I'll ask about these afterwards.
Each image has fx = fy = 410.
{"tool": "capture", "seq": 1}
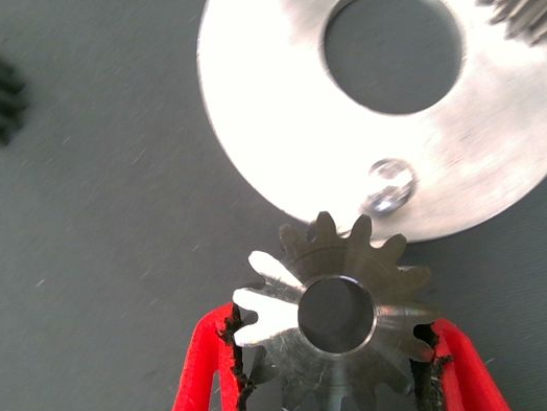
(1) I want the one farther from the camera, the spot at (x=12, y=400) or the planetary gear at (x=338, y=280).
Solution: the spot at (x=12, y=400)
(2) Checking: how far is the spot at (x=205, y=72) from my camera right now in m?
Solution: 0.14 m
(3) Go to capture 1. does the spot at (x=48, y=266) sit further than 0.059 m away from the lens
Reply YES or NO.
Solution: YES
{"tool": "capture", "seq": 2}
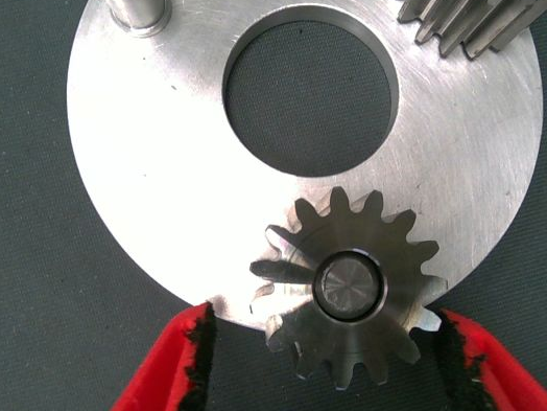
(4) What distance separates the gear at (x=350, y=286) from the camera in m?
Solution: 0.09 m
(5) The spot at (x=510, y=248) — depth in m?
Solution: 0.12 m
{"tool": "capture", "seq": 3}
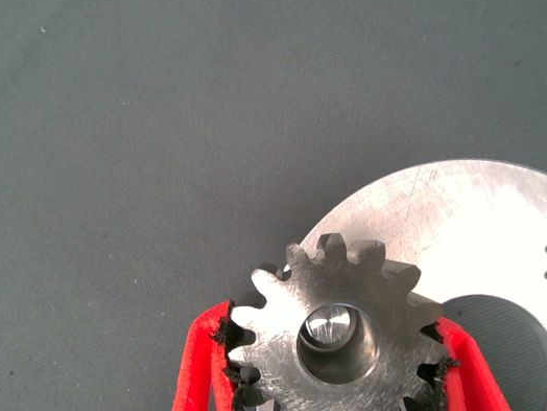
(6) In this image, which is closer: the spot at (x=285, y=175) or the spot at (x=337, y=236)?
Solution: the spot at (x=337, y=236)
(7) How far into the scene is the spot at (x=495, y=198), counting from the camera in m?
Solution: 0.12 m
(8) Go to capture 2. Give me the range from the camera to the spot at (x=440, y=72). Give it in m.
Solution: 0.12 m
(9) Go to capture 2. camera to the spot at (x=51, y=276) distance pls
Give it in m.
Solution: 0.11 m
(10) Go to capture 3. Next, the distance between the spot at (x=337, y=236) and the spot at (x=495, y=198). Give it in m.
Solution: 0.07 m
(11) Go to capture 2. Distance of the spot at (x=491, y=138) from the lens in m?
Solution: 0.11 m
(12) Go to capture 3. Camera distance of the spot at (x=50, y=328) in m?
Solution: 0.12 m
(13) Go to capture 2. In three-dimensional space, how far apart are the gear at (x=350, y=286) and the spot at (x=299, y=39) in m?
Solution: 0.08 m
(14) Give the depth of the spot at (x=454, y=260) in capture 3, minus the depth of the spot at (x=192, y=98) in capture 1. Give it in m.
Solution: -0.03 m
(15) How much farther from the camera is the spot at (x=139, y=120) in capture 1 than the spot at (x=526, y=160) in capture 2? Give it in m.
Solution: 0.04 m
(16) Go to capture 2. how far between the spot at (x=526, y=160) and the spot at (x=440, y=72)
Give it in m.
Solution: 0.04 m
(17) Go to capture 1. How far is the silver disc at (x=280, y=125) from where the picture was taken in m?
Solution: 0.14 m
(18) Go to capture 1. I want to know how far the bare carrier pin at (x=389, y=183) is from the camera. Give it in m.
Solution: 0.13 m
